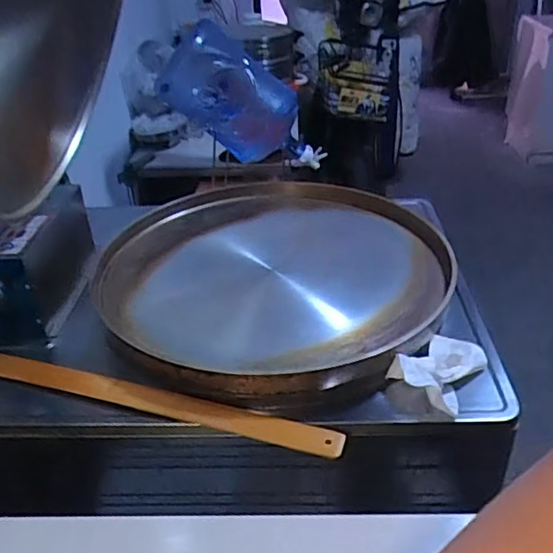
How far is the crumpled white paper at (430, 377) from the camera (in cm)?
79.3
